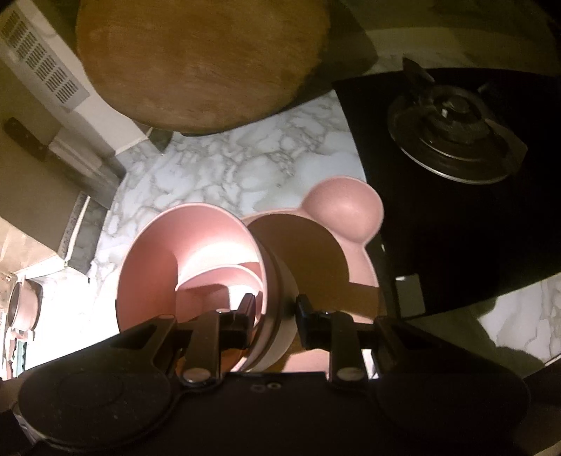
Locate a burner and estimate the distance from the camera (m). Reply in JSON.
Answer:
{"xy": [452, 123], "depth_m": 0.241}

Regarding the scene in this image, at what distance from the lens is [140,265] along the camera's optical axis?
0.155m

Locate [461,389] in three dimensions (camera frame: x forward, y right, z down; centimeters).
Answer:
(4.3, 4.5, 3.7)

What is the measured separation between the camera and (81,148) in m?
0.411

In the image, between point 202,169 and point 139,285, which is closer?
point 139,285

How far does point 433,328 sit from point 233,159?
357mm

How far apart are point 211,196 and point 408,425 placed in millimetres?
371

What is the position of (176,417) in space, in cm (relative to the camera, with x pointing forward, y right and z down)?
(4.2, -2.0, 3.7)

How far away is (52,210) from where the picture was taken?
35.2cm

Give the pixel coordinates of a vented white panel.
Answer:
[39, 59]

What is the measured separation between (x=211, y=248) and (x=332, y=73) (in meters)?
0.434

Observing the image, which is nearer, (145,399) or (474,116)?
(145,399)

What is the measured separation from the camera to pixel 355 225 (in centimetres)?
22.8

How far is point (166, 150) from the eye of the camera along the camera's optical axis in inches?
19.24

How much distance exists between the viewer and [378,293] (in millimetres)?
193

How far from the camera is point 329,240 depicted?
23.0 cm

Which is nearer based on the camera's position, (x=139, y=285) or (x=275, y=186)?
(x=139, y=285)

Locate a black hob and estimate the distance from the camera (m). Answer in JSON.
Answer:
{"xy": [466, 196], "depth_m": 0.237}

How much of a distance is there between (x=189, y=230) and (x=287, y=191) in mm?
190

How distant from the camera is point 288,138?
1.241 ft

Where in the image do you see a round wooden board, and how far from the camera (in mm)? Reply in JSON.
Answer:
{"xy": [196, 59], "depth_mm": 302}
